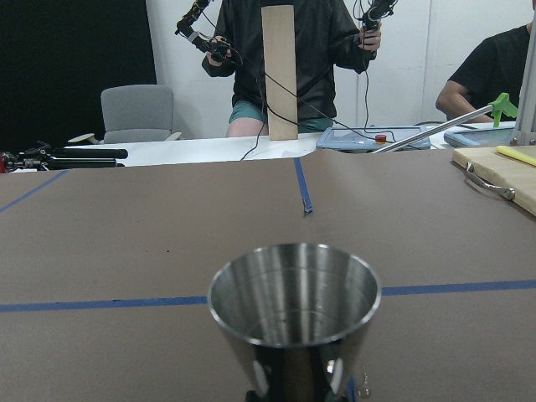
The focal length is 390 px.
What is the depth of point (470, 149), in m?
0.585
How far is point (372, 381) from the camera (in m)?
0.222
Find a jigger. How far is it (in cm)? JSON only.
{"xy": [293, 307], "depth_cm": 21.5}
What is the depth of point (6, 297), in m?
0.325
